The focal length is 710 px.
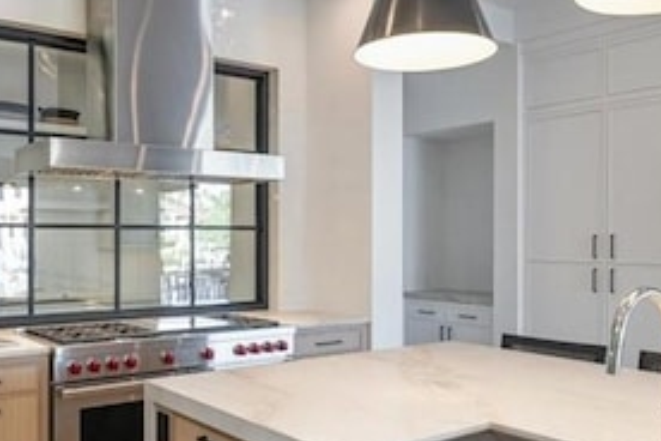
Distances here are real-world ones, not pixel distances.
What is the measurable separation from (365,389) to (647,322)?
9.66 feet

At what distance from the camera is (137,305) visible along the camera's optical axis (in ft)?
13.4

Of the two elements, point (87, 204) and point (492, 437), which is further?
point (87, 204)

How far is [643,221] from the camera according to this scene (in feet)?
14.8

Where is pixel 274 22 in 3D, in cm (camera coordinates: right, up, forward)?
(-37, 123, 449)

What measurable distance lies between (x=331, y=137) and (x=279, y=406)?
109 inches

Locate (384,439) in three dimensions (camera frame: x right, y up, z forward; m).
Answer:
(0.11, -0.48, 1.55)

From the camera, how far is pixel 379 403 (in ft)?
6.13

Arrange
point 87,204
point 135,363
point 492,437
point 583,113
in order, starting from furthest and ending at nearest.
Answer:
1. point 583,113
2. point 87,204
3. point 135,363
4. point 492,437

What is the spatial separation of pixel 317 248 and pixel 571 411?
9.02 ft

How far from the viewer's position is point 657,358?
2.66 m

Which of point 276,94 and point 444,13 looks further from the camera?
point 276,94

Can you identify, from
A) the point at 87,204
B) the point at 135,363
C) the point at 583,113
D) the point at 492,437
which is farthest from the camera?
the point at 583,113

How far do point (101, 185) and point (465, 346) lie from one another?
228 cm

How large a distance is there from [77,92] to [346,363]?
2.39 metres

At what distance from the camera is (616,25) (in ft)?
15.1

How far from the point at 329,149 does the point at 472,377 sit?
2.41 meters

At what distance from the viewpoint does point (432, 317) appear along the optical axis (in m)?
5.84

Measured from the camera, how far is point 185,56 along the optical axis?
12.0ft

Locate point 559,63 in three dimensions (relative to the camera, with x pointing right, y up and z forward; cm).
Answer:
(148, 103, 497)

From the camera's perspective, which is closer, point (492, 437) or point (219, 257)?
point (492, 437)

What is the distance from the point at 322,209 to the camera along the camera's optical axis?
446 cm

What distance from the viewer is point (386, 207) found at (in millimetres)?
4219
